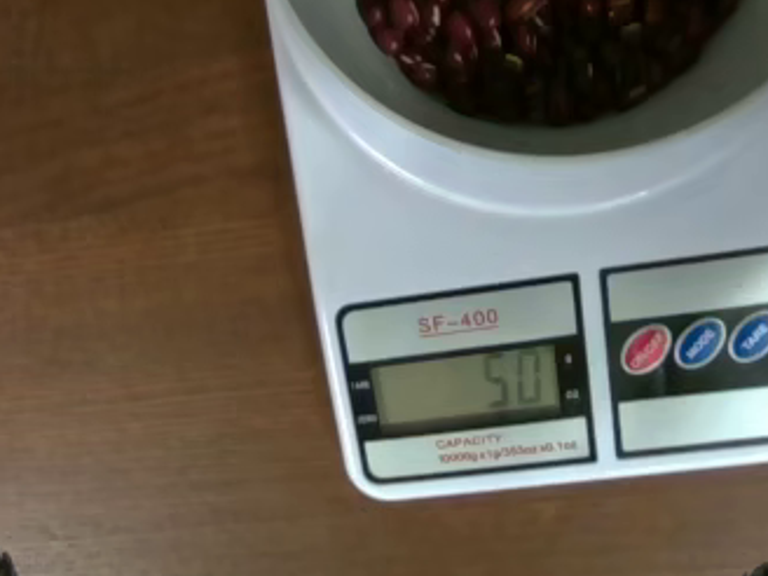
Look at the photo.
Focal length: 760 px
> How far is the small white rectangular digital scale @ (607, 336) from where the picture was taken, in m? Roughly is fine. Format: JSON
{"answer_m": 0.21}
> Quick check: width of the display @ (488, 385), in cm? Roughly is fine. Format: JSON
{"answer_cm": 2}
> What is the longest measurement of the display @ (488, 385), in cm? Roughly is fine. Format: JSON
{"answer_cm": 5}
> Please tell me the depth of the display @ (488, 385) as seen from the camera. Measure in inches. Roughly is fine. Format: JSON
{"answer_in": 9}
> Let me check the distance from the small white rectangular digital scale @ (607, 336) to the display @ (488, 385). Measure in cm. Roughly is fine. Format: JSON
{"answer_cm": 4}
